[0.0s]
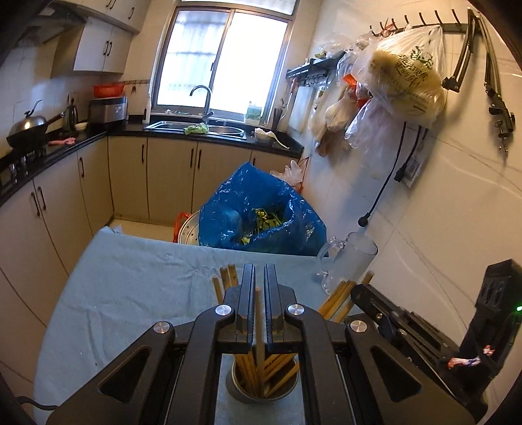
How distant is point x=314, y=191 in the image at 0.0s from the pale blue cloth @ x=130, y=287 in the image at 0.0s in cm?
98.9
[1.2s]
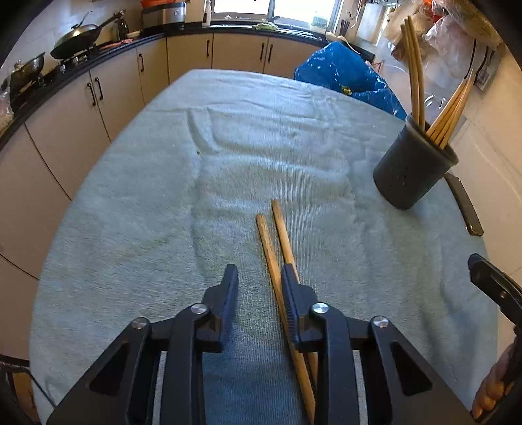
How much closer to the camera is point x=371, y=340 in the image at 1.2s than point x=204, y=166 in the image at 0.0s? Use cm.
123.8
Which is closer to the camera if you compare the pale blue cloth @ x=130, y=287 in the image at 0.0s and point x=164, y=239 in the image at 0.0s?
pale blue cloth @ x=130, y=287 in the image at 0.0s
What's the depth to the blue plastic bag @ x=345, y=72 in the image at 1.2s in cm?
55.0
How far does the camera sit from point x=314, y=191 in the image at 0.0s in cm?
108.4
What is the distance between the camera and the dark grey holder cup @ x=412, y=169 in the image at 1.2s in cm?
16.8
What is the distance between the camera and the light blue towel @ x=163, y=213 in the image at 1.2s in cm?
16.0
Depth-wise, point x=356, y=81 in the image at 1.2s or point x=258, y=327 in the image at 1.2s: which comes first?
point x=258, y=327 in the image at 1.2s
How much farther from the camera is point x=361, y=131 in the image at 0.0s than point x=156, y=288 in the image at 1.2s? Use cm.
38.6
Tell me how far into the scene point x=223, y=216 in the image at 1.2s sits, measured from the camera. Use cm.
16.8
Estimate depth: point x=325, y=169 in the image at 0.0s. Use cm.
97.7
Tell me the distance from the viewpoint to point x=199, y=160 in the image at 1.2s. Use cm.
19.9
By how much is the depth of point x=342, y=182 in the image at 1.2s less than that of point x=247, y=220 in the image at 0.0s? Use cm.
54.4
